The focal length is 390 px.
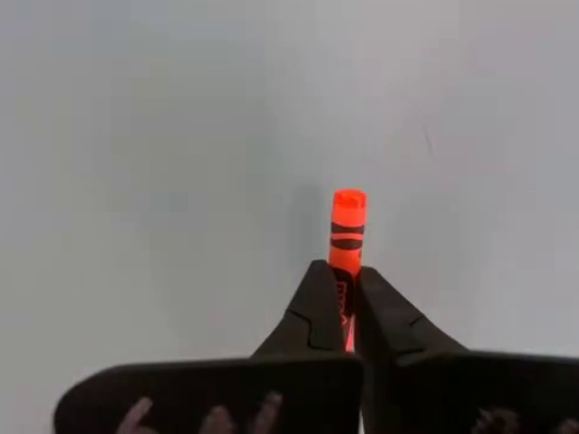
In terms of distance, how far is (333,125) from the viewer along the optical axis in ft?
0.392

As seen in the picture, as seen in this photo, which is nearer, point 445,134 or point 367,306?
point 367,306

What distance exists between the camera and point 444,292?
13.8cm

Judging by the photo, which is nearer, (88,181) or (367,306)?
(367,306)

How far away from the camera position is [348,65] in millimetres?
115

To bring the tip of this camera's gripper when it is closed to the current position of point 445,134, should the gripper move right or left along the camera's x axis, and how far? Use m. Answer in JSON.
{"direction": "right", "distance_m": 0.034}

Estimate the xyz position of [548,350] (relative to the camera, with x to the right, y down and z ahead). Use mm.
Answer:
(102, 53, 147)

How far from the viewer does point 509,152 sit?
0.411ft

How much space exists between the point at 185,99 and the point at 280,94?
0.028 m

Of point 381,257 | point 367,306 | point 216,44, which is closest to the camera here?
point 367,306

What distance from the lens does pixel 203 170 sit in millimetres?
121

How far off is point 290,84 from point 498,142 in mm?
71

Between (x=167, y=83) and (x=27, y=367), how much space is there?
0.106m

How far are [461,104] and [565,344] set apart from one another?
0.347ft

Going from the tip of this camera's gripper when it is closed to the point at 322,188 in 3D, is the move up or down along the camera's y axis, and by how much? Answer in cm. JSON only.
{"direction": "up", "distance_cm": 2.8}

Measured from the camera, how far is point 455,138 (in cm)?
12.3

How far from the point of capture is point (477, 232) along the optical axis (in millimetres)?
132

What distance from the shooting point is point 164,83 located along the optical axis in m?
0.113

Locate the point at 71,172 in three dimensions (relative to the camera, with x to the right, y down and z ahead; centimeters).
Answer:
(-6.5, -1.3, 11.8)

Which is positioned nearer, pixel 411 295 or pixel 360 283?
pixel 360 283

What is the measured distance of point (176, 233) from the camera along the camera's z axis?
12.5 cm

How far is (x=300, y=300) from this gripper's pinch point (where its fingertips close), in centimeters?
3.2

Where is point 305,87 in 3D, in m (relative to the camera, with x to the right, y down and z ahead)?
(0.005, -0.039, 0.116)

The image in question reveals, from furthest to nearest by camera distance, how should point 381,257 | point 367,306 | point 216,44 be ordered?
1. point 381,257
2. point 216,44
3. point 367,306

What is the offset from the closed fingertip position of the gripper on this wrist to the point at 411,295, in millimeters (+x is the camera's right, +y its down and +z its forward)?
(28, 9, 29)

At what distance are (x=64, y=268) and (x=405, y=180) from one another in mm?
113

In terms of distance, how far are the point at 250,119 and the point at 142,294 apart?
6.7cm
